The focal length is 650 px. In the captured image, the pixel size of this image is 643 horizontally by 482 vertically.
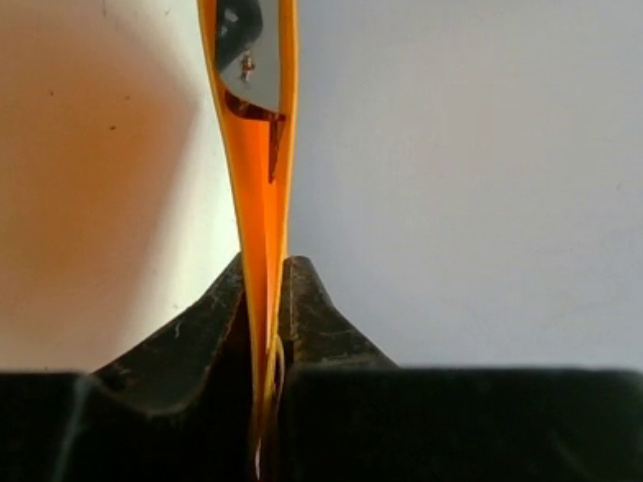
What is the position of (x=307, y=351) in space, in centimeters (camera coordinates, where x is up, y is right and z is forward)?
(-1.5, -0.2, 8.9)

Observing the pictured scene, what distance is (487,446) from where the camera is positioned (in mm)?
33

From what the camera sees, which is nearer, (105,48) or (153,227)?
(105,48)

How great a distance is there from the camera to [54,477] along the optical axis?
3.4 cm

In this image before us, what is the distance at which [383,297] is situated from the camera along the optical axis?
63.9cm

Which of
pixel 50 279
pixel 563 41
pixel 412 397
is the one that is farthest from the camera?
pixel 563 41

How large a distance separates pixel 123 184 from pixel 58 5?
0.355 ft

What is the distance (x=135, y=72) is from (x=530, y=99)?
1.067 feet

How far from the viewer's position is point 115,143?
0.362 m

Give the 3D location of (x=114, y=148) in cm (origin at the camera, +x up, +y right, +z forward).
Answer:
(5.3, -11.9, 36.1)

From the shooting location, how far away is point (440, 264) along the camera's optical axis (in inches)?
23.96

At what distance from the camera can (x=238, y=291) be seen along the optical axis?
0.114 m

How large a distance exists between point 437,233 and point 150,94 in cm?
31.0

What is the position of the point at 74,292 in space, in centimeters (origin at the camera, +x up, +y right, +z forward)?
(-2.8, -13.3, 34.3)

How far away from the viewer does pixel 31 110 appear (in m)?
0.299

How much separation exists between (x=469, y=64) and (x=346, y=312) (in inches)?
10.61

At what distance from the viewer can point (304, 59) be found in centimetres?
57.6

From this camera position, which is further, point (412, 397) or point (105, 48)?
point (105, 48)

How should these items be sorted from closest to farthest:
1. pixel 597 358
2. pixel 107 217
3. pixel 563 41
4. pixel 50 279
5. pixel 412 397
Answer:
pixel 412 397
pixel 50 279
pixel 107 217
pixel 563 41
pixel 597 358

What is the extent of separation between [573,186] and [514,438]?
1.818ft

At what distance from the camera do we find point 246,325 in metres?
0.101

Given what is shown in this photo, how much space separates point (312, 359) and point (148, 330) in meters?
0.348
